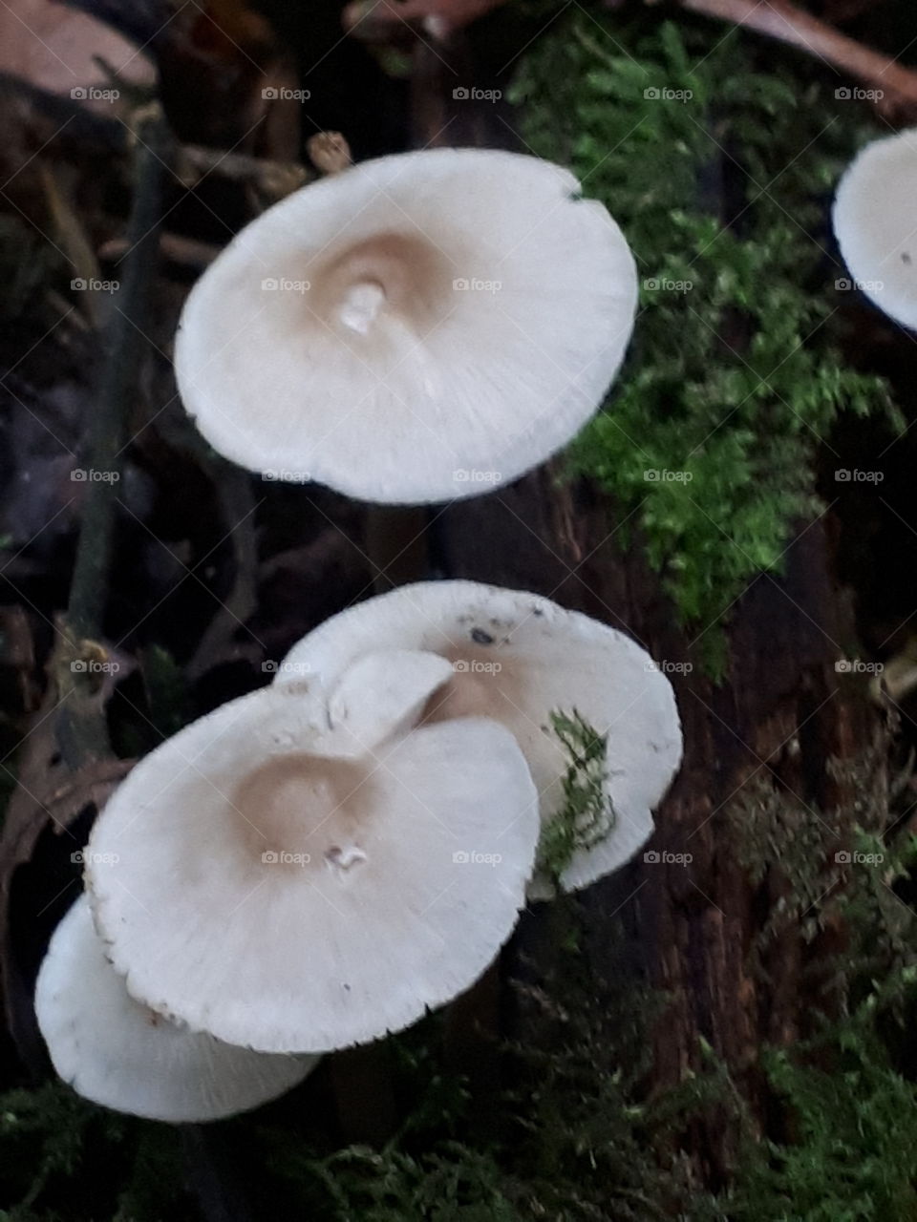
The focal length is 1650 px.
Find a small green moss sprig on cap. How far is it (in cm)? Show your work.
Position in the image: (577, 797)
Opposite edges: (555, 882), (587, 723)
Apparent span = sqrt((587 - 555)**2 + (882 - 723)**2) = 162 px
Real span ~ 1.7 cm
Distance = focal length * real span / apparent span = 1650 * 1.7 / 162 = 17.3 cm
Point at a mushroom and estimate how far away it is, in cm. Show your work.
Position in the image: (410, 326)
Opposite edges: (182, 388), (633, 266)
Apparent span = sqrt((633 - 182)**2 + (388 - 266)**2) = 467 px
Real span ~ 5.0 cm
Distance = focal length * real span / apparent span = 1650 * 5.0 / 467 = 17.7 cm
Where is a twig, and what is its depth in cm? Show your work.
Position in the image: (108, 450)
Opposite edges: (69, 763), (157, 108)
Apparent span = sqrt((157 - 69)**2 + (763 - 108)**2) = 661 px
Real span ~ 8.3 cm
Distance = focal length * real span / apparent span = 1650 * 8.3 / 661 = 20.7 cm
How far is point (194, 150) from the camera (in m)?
0.226
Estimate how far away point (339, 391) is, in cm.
17.8
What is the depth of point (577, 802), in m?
0.170
